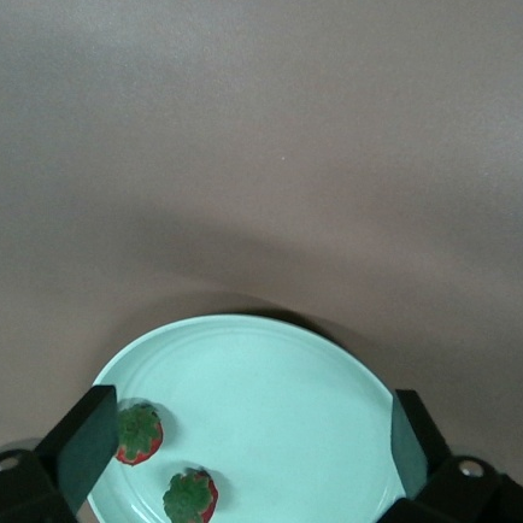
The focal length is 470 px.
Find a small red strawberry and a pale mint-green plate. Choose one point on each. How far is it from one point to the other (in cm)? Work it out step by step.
Small red strawberry: at (191, 498), depth ~ 27.3 cm
Pale mint-green plate: at (265, 405), depth ~ 27.4 cm
Offset in the image plane ~ 7.0 cm
Depth offset = 27.4 - 27.3 = 0.1 cm
Straight-line distance = sqrt(offset in the image plane**2 + depth offset**2) = sqrt(7.0**2 + 0.1**2) = 7.0 cm
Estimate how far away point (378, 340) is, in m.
0.260
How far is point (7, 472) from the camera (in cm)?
10.1
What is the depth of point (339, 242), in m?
0.250
